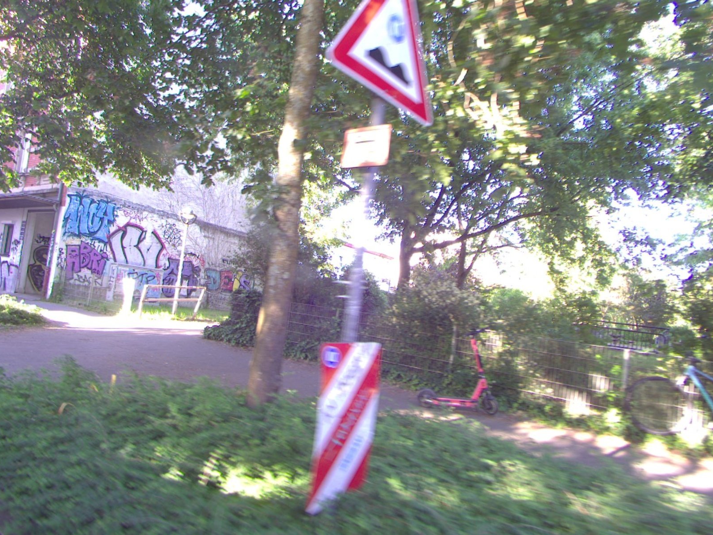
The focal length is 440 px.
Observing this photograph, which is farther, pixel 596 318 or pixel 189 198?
pixel 189 198

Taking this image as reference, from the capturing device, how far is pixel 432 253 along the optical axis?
13105 mm

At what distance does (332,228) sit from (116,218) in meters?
9.44

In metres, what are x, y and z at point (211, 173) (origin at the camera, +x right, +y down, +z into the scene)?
(-2.20, -1.38, 6.76)

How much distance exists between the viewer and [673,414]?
6597 millimetres

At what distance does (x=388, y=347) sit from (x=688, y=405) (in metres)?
4.44

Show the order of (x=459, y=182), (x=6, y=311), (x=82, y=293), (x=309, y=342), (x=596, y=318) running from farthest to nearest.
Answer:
(x=82, y=293), (x=6, y=311), (x=309, y=342), (x=596, y=318), (x=459, y=182)

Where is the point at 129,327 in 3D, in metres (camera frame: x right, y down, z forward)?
(-6.01, 1.55, 11.64)

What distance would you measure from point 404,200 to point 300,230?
0.97m

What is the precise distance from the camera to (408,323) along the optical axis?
7.88m

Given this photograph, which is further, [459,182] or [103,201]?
[103,201]

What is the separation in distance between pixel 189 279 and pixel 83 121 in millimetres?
16118

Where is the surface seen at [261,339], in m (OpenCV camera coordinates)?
(-2.12, 1.55, 9.81)

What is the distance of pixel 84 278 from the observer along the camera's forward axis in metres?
16.8

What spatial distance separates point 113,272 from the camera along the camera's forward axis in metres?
17.4

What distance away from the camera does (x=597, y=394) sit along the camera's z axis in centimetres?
760

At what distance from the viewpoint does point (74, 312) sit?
13776mm

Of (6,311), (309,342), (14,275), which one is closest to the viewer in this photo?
(309,342)

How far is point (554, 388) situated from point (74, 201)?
56.1 feet

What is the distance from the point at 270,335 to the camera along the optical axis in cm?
974

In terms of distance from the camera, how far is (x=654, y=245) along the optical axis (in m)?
13.0

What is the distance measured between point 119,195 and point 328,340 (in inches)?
528

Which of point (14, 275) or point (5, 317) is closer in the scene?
point (5, 317)
